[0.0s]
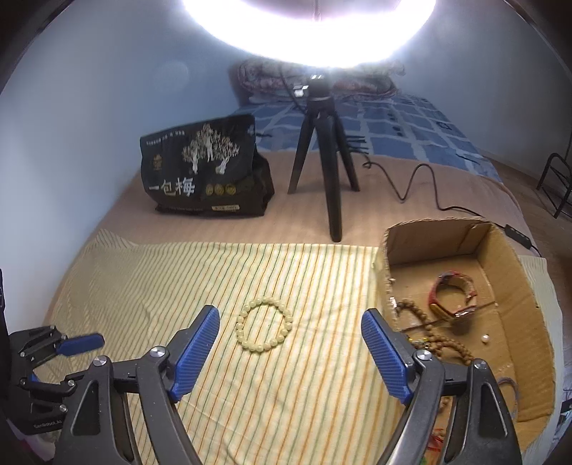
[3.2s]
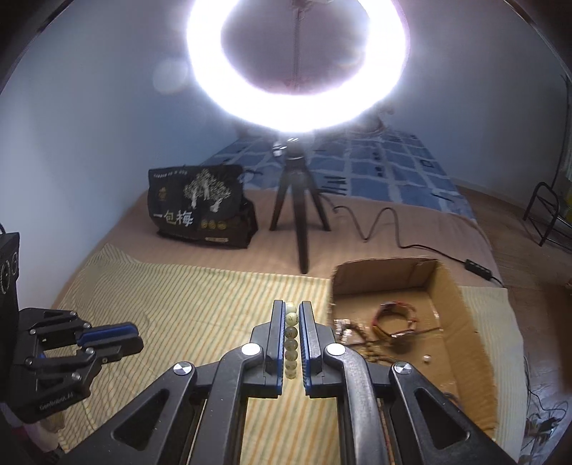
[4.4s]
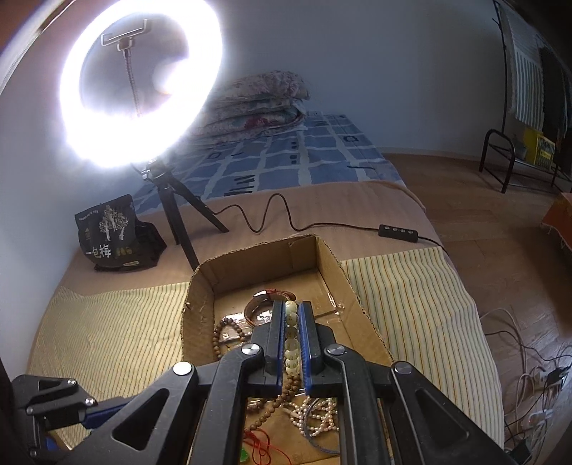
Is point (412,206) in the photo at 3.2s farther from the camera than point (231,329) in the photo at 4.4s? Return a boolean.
True
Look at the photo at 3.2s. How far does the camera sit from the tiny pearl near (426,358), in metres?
0.214m
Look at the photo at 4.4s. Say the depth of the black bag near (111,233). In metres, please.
0.344m
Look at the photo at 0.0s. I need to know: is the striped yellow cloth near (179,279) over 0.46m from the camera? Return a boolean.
False
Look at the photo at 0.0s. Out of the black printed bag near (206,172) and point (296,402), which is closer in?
Point (296,402)
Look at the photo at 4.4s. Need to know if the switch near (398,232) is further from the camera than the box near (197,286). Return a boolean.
True
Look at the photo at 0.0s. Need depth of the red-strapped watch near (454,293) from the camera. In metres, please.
0.191m
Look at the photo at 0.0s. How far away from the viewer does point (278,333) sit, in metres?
0.208m
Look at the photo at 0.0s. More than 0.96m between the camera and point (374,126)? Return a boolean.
False
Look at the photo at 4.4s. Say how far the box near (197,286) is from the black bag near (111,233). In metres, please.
0.275m
